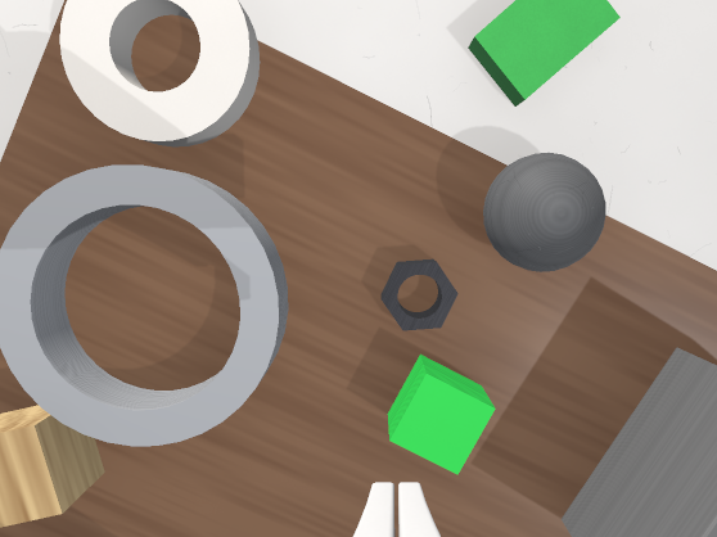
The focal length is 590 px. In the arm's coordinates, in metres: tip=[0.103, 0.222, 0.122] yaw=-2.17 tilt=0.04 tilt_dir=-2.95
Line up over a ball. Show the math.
Ball: pixel (544, 212)
Where the gripper would land: (386, 368)
Offset right in the image ~ 0.052 m
Offset up in the image ~ 0.064 m
Image right, in the arm's axes = (cos(yaw), sin(yaw)) = (cos(-2.17), sin(-2.17)) = (-0.564, -0.826)
Image up, in the arm's axes = (-sin(yaw), cos(yaw)) = (0.826, -0.564)
Move = offset right * image right + offset up * image up = 0.052 * (-0.564, -0.826) + 0.064 * (0.826, -0.564) = (0.024, -0.079) m
Target = tip + move = (0.103, 0.222) + (0.024, -0.079) = (0.127, 0.143) m
Distance to move = sqrt(0.024**2 + (-0.079)**2) = 0.083 m
Already lined up (within 0.02 m)? 0.083 >= 0.02, so no
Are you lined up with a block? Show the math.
Block: pixel (693, 490)
Where the gripper would land: (386, 368)
Offset right in the image ~ 0.098 m
Offset up in the image ~ -0.027 m
Image right, in the arm's axes = (cos(yaw), sin(yaw)) = (cos(-2.17), sin(-2.17)) = (-0.564, -0.826)
Image up, in the arm's axes = (-sin(yaw), cos(yaw)) = (0.826, -0.564)
Move = offset right * image right + offset up * image up = 0.098 * (-0.564, -0.826) + (-0.027) * (0.826, -0.564) = (-0.078, -0.066) m
Target = tip + move = (0.103, 0.222) + (-0.078, -0.066) = (0.025, 0.156) m
Distance to move = sqrt((-0.078)**2 + (-0.066)**2) = 0.102 m
Lined up (within 0.02 m)? 0.102 >= 0.02, so no
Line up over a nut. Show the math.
Nut: pixel (431, 314)
Where the gripper would land: (386, 368)
Offset right in the image ~ 0.018 m
Offset up in the image ~ 0.025 m
Image right, in the arm's axes = (cos(yaw), sin(yaw)) = (cos(-2.17), sin(-2.17)) = (-0.564, -0.826)
Image up, in the arm's axes = (-sin(yaw), cos(yaw)) = (0.826, -0.564)
Move = offset right * image right + offset up * image up = 0.018 * (-0.564, -0.826) + 0.025 * (0.826, -0.564) = (0.010, -0.029) m
Target = tip + move = (0.103, 0.222) + (0.010, -0.029) = (0.113, 0.193) m
Distance to move = sqrt(0.010**2 + (-0.029)**2) = 0.031 m
Already lined up (within 0.02 m)? 0.031 >= 0.02, so no
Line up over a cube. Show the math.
Cube: pixel (438, 414)
Where the gripper would land: (386, 368)
Offset right in the image ~ 0.019 m
Offset up in the image ~ -0.010 m
Image right, in the arm's axes = (cos(yaw), sin(yaw)) = (cos(-2.17), sin(-2.17)) = (-0.564, -0.826)
Image up, in the arm's axes = (-sin(yaw), cos(yaw)) = (0.826, -0.564)
Move = offset right * image right + offset up * image up = 0.019 * (-0.564, -0.826) + (-0.010) * (0.826, -0.564) = (-0.019, -0.010) m
Target = tip + move = (0.103, 0.222) + (-0.019, -0.010) = (0.084, 0.212) m
Distance to move = sqrt((-0.019)**2 + (-0.010)**2) = 0.021 m
Already lined up (within 0.02 m)? 0.021 >= 0.02, so no
